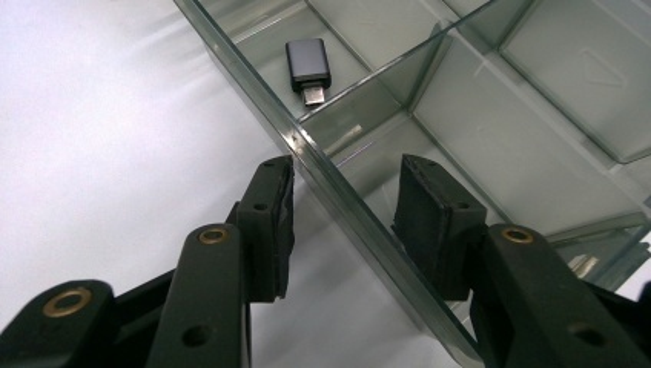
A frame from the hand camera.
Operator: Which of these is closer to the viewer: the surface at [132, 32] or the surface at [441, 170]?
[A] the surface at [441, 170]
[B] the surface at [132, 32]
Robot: [A]
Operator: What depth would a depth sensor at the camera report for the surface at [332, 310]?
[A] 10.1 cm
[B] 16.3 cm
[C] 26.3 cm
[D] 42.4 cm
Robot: [A]
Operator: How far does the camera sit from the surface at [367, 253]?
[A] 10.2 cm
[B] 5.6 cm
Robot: [A]
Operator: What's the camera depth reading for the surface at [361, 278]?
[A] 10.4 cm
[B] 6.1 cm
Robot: [A]
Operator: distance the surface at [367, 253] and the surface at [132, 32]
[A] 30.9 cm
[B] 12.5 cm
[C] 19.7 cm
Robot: [B]
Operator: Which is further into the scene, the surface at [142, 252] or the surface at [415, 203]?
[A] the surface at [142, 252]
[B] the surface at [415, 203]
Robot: [A]
